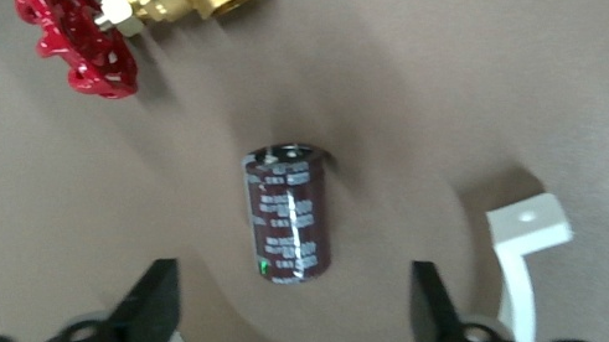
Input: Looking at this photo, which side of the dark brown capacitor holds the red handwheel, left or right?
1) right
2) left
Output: 2
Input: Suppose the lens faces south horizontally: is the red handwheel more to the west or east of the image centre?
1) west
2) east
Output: 2
